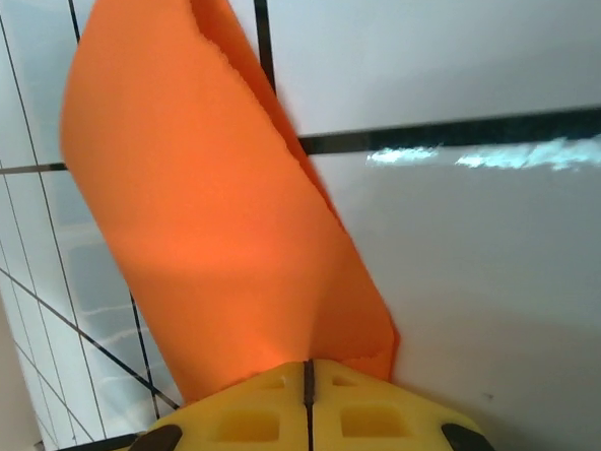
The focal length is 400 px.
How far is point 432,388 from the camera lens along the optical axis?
0.238ft

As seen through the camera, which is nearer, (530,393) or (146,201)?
(530,393)

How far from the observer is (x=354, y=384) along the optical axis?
7.7cm

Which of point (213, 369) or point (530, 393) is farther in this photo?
point (213, 369)

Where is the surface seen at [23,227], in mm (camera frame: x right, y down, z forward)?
(-200, 1, 287)

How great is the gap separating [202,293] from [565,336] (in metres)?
0.089

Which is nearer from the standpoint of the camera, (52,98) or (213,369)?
(213,369)

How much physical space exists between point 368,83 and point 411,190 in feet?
0.064

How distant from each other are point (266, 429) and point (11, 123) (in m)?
0.261

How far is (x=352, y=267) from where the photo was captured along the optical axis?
0.079 meters

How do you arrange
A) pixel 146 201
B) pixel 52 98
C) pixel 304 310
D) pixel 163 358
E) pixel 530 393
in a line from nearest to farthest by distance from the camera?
pixel 530 393 < pixel 304 310 < pixel 146 201 < pixel 163 358 < pixel 52 98

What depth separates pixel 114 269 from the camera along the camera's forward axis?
0.176 metres

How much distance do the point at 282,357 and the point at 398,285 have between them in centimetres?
4.1

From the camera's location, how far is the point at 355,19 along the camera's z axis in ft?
0.221

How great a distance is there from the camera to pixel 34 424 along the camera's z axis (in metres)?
0.595

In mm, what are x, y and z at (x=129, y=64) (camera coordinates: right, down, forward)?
(-46, -44, 109)

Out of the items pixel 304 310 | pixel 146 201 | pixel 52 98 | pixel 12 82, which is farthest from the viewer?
pixel 12 82

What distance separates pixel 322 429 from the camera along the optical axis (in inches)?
2.41

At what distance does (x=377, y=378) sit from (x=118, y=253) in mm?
110

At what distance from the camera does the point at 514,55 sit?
52 mm

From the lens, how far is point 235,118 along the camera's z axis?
0.089 meters

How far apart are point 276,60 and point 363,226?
0.038 metres

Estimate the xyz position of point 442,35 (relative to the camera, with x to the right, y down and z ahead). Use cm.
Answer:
(2.0, -2.8, 5.8)
